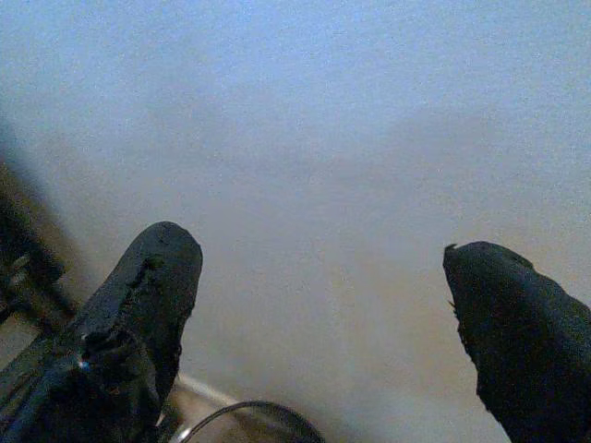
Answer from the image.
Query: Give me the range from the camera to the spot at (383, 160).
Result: 9 in
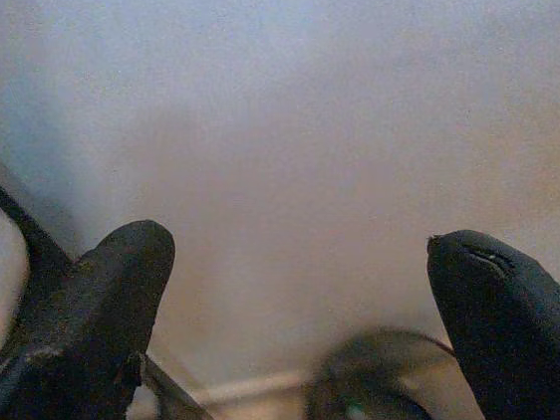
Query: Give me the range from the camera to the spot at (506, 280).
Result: 3 in
